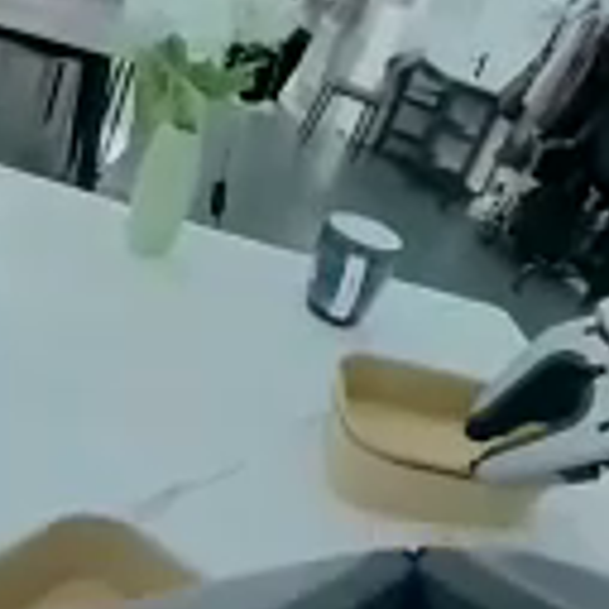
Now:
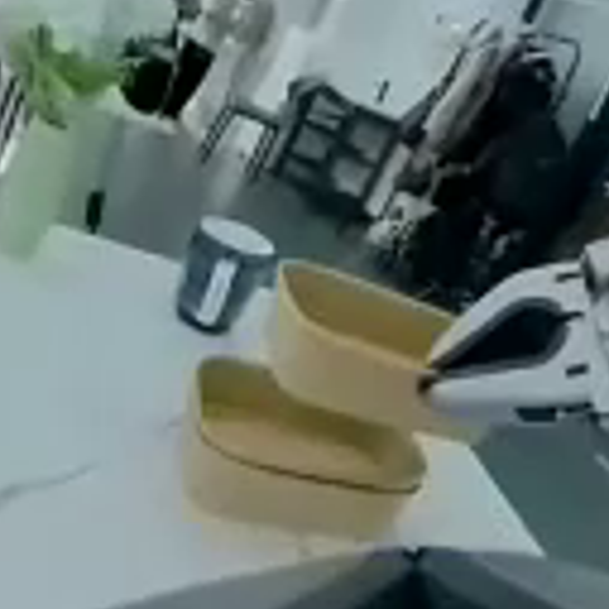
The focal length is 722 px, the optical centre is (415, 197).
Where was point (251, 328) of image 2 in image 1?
[382, 321]
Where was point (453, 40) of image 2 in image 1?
[550, 11]
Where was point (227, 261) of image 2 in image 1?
[358, 256]
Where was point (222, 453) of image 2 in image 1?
[367, 448]
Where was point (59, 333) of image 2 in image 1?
[198, 332]
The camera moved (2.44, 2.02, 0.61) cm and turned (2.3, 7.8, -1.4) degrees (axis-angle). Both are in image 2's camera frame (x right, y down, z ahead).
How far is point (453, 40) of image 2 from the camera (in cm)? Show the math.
In image 1: (550, 11)
Lens distortion: small
With the camera's turn undone = (550, 11) rotated by (-2.3, -7.8, 1.4) degrees = (453, 46)
Parallax in y = 46 - 40 = 6 px, too small to triangulate
Depth by eye: about 411.0 cm
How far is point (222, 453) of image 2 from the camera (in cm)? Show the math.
In image 1: (367, 448)
Lens distortion: too large to triangulate
Depth by eye: about 41.8 cm
